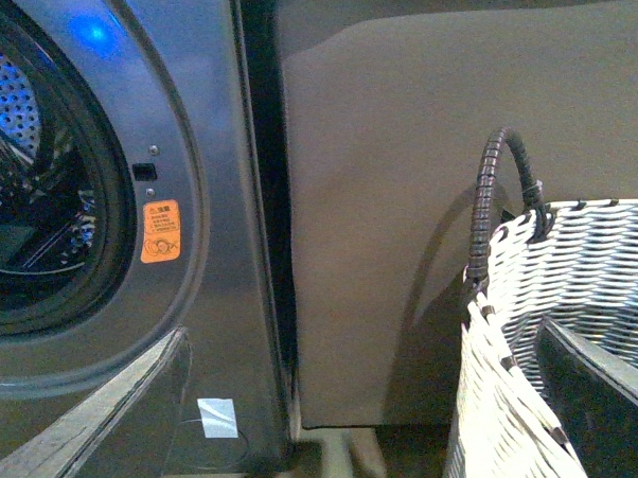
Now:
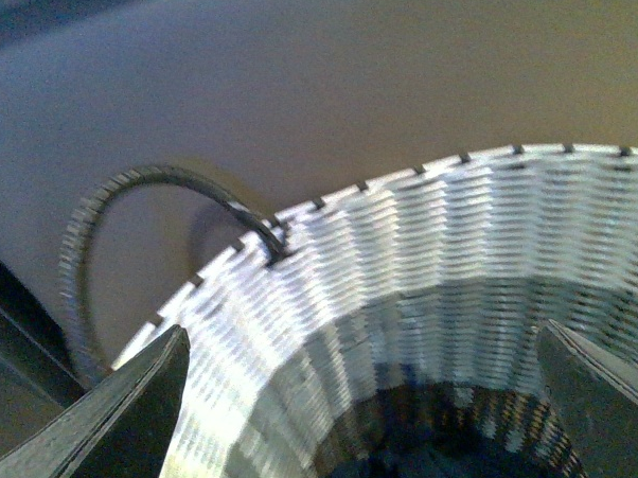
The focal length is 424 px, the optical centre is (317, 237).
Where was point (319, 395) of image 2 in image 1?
hidden
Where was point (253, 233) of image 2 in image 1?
[534, 211]
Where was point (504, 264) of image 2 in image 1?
out of view
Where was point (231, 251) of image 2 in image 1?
[522, 219]
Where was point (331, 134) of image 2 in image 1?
[610, 152]
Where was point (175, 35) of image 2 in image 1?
[547, 40]
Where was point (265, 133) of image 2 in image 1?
[564, 135]
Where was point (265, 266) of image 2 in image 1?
[527, 242]
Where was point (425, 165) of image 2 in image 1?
out of view
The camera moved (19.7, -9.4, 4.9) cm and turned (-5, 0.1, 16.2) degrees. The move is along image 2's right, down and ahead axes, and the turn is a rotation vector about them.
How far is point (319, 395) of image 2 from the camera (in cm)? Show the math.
Same point in image 1: hidden, so can't triangulate
Depth ≈ 38.8 cm
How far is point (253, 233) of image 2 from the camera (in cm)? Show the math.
Same point in image 1: (534, 211)
Lens distortion: small
Corrected for the turn = (534, 211) rotated by (5, -0.1, -16.2) degrees = (515, 114)
Disparity in x = 515 − 253 = 262 px
Pixels from centre = 515 − 317 = 198 px
Depth = (focal length × move right − pixels from centre × move ahead) / disparity = (424 × 19.7 − 198 × 4.9) / 262 = (8352.8 − 970.2) / 262 = 7382.6 / 262 = 28.2 cm
